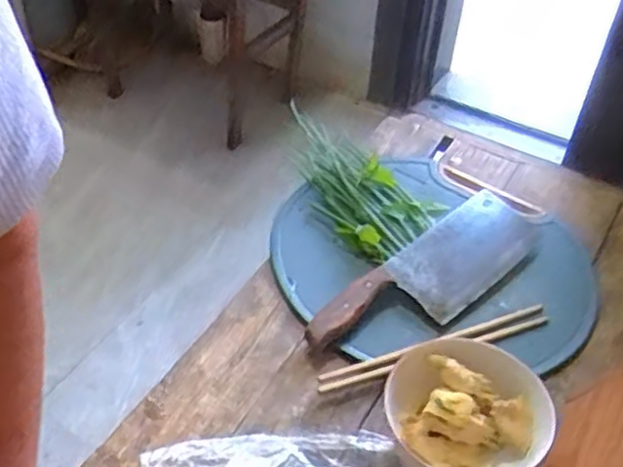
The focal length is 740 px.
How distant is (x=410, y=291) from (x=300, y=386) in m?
0.157

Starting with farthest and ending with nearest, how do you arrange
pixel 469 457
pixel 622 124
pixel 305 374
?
pixel 622 124, pixel 305 374, pixel 469 457

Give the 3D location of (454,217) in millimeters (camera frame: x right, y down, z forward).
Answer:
(163, -18, 840)

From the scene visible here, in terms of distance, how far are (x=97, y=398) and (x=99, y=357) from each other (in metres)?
0.123

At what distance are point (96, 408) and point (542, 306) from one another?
89.8 cm

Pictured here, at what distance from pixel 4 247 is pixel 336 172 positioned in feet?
1.809

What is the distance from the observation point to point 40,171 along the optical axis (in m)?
0.361

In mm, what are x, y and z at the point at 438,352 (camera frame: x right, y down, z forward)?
(113, 106, 657)

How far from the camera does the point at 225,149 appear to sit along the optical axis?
1894mm

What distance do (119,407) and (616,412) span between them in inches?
38.81

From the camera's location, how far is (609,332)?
2.504 ft

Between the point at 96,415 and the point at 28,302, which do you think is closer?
the point at 28,302

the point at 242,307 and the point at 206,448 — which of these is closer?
the point at 206,448

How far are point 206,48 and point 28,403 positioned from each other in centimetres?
164.8

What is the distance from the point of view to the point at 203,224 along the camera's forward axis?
1663mm

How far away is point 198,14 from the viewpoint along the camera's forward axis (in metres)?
1.906

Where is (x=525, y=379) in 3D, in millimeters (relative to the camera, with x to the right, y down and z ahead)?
(183, 125, 630)

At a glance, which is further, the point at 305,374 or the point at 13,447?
the point at 305,374

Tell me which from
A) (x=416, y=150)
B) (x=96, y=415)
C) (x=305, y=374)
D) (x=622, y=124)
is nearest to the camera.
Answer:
(x=305, y=374)

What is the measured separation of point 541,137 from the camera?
1939mm

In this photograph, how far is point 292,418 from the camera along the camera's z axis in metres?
0.673

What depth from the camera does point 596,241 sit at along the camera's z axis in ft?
2.849

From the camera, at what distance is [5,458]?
38.6cm
